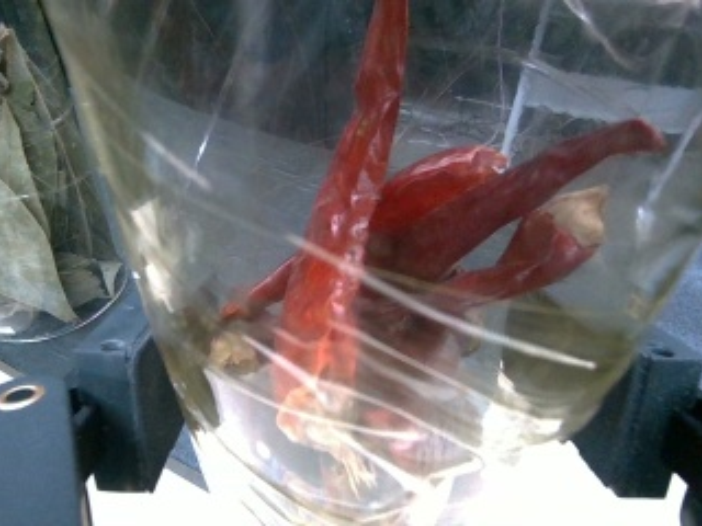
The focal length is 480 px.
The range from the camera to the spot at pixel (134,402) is 2.7 in.
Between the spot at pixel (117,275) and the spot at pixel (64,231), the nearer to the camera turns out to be the spot at pixel (64,231).
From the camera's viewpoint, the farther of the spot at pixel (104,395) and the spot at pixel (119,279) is the spot at pixel (119,279).
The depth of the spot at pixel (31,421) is 2.2 in.
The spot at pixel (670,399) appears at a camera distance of 2.8 in.
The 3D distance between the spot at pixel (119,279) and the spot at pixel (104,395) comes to 5.8 in.
